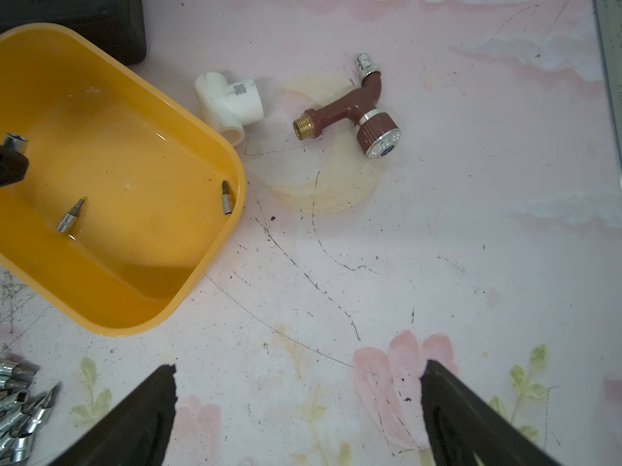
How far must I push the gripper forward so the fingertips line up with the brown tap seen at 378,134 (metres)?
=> Approximately 0.198 m.
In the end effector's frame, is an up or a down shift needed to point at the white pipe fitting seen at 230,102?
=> Up.
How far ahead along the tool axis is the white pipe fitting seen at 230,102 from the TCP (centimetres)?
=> Approximately 20.7 cm.
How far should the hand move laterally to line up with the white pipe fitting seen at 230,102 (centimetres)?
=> Left 6.4 cm.
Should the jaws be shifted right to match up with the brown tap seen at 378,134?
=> Yep.
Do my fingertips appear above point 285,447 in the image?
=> Yep.
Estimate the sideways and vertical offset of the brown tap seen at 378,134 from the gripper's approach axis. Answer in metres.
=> Right 0.076 m, up 0.050 m.
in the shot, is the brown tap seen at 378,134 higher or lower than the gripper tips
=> Higher.
